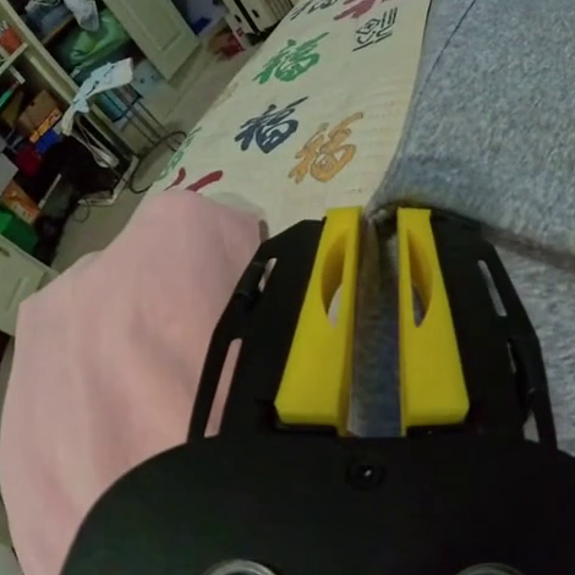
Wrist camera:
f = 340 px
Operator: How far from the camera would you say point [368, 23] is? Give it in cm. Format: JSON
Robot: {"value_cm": 40.1}
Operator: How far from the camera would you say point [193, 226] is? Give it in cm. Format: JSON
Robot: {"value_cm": 27.3}
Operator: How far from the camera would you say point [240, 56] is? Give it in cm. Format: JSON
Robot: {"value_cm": 231.1}
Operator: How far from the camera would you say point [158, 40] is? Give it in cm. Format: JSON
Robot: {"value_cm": 224.1}
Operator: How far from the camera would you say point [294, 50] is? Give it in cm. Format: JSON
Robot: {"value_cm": 50.3}
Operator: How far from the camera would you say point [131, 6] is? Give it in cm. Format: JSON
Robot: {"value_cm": 193.6}
